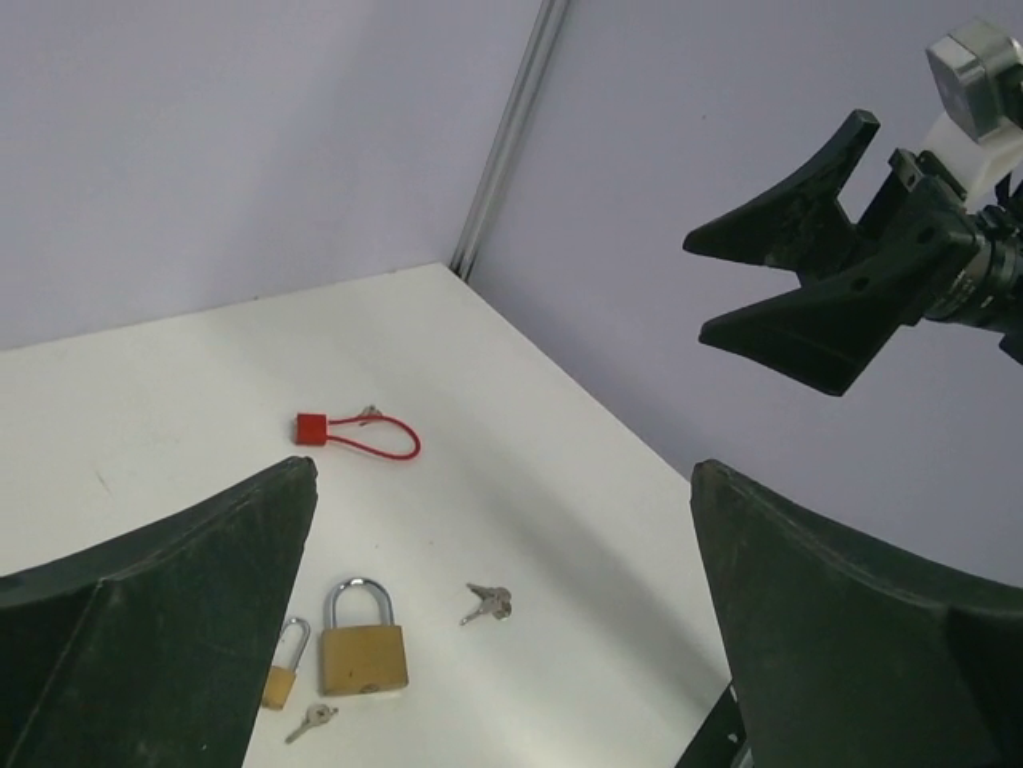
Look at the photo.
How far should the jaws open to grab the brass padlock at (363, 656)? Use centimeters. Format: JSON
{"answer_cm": 6.5}
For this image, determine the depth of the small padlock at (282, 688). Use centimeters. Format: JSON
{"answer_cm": 46.5}
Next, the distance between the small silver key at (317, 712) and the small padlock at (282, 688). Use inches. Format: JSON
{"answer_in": 1.3}
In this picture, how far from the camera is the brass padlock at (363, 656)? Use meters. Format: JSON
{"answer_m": 0.498}
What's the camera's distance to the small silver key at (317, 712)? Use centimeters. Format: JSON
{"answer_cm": 47.1}
